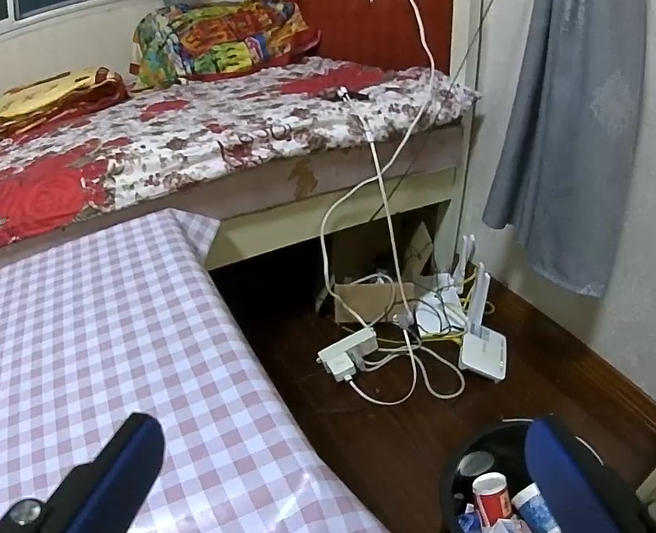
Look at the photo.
### From the camera's point of view, is the surface at (143, 126) more than 37 cm away?
yes

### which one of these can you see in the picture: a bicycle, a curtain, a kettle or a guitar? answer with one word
curtain

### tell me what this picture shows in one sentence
a bedroom corner with a flower-patterned bed, a checkered cloth in the foreground, white cables and networking gear on a dark wood floor, and a bin with trash in it.

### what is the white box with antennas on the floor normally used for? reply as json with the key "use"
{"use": "providing a wi-fi internet connection"}

### Is the table at (27, 379) located more distant from the camera compared to the bed at (100, 154)?
no

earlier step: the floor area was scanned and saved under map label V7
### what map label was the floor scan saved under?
map label V7

